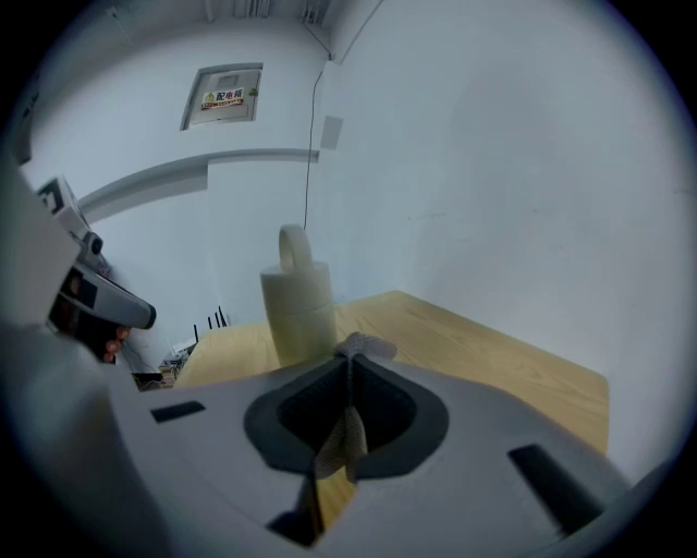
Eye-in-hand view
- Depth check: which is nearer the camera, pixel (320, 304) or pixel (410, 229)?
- Pixel (320, 304).
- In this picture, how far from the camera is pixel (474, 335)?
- 0.281 metres.
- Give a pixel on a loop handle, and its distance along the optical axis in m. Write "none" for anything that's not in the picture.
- (291, 250), 0.109 metres
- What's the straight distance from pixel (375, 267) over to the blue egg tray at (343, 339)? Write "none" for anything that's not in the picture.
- none
